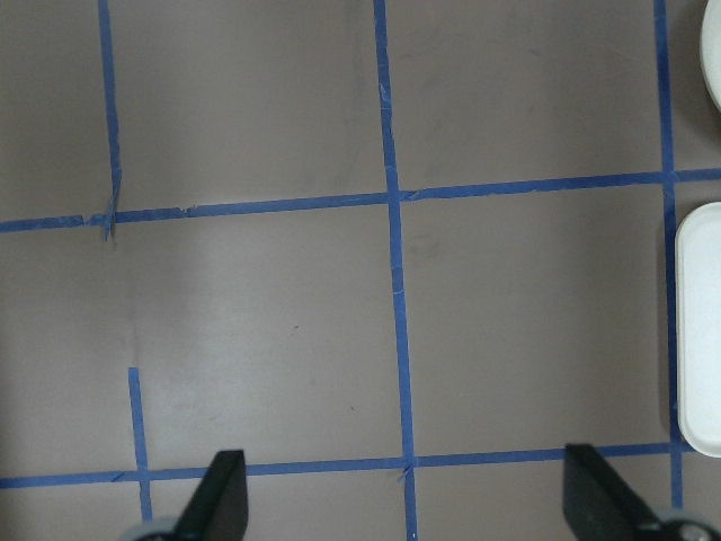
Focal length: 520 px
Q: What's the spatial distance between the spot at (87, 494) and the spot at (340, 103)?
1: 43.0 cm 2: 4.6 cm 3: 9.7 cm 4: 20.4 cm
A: 1
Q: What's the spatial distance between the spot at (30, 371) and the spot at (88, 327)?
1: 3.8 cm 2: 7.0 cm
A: 2
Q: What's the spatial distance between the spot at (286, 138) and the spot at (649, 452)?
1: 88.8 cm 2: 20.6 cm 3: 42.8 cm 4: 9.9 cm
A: 3
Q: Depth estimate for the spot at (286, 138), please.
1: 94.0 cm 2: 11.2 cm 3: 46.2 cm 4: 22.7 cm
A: 3
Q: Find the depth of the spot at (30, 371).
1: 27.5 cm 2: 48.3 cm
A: 2
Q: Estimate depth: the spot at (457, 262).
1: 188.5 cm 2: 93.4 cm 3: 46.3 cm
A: 3
